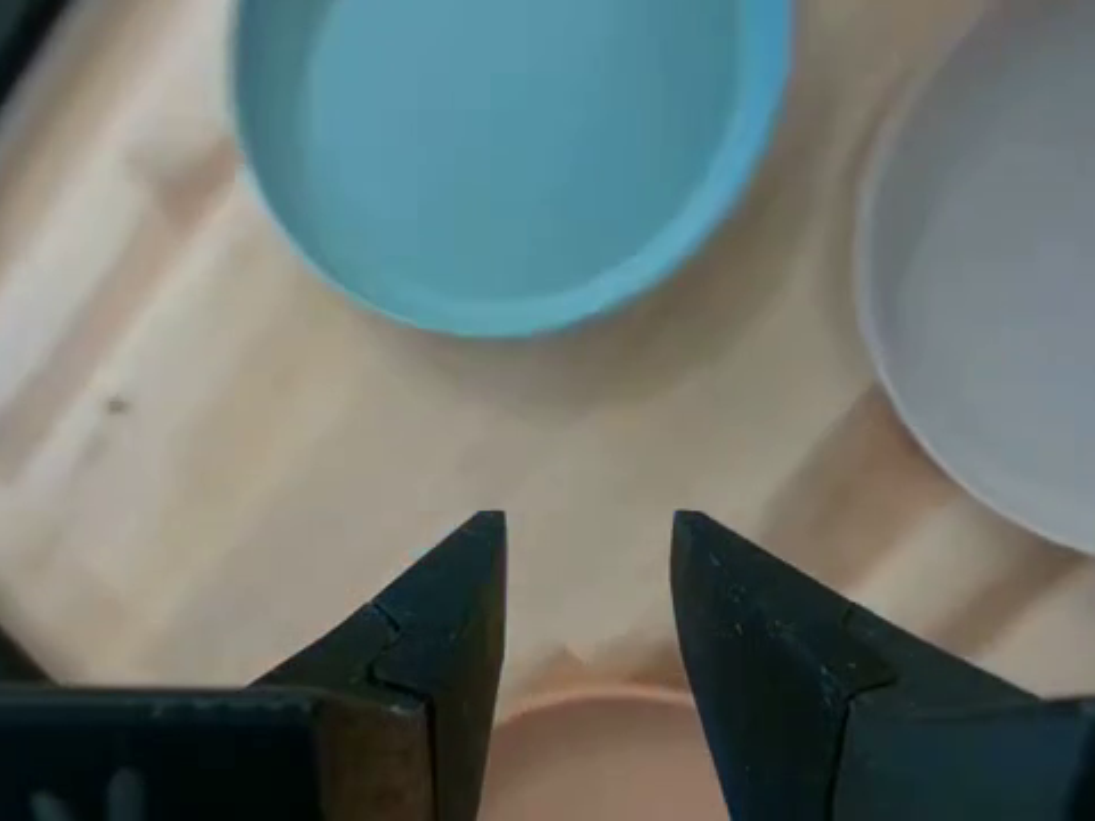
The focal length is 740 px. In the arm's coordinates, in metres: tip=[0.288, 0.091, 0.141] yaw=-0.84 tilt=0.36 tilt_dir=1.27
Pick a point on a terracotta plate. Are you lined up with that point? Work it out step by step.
Terracotta plate: at (596, 742)
Spot straight below the gripper: (646, 451)
Error right in the picture ~ -0.017 m
Error up in the picture ~ -0.108 m
Picture right, in the arm's axes = (cos(yaw), sin(yaw)) = (cos(-0.84), sin(-0.84)) = (0.667, -0.745)
Picture up, in the arm's axes = (-sin(yaw), cos(yaw)) = (0.745, 0.667)
Move = error right * picture right + error up * picture up = -0.017 * (0.667, -0.745) + (-0.108) * (0.745, 0.667) = (-0.092, -0.059) m
Goal = tip + move = (0.288, 0.091) + (-0.092, -0.059) = (0.196, 0.032) m
Distance to move = sqrt((-0.092)**2 + (-0.059)**2) = 0.109 m
Lined up (within 0.02 m)? 0.109 >= 0.02, so no
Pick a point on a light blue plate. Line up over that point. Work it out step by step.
Light blue plate: at (507, 137)
Spot straight below the gripper: (646, 451)
Error right in the picture ~ -0.046 m
Error up in the picture ~ 0.110 m
Picture right, in the arm's axes = (cos(yaw), sin(yaw)) = (cos(-0.84), sin(-0.84)) = (0.667, -0.745)
Picture up, in the arm's axes = (-sin(yaw), cos(yaw)) = (0.745, 0.667)
Move = error right * picture right + error up * picture up = -0.046 * (0.667, -0.745) + 0.110 * (0.745, 0.667) = (0.051, 0.108) m
Goal = tip + move = (0.288, 0.091) + (0.051, 0.108) = (0.339, 0.199) m
Distance to move = sqrt(0.051**2 + 0.108**2) = 0.119 m
Lined up to begin with (within 0.02 m)? 0.119 >= 0.02, so no
